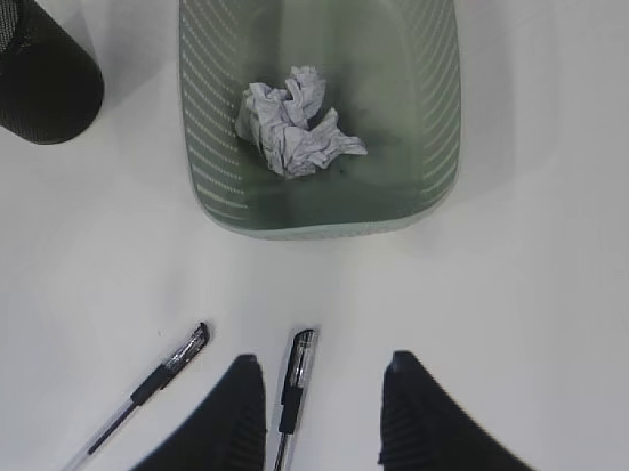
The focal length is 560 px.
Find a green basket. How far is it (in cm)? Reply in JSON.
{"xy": [384, 54], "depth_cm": 39.8}
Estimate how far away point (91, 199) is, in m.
0.409
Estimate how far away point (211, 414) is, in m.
0.090
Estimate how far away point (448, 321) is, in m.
0.372
